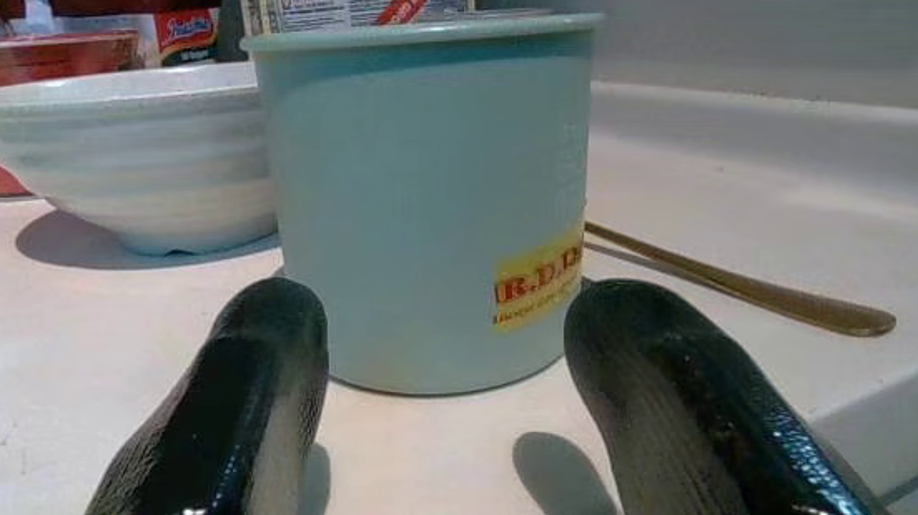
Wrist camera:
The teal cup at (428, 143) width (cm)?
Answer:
About 7.5 cm.
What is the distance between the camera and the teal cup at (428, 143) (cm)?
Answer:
13.7 cm from the camera.
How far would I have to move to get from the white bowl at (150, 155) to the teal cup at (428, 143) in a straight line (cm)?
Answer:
Around 12.5 cm, point to point.
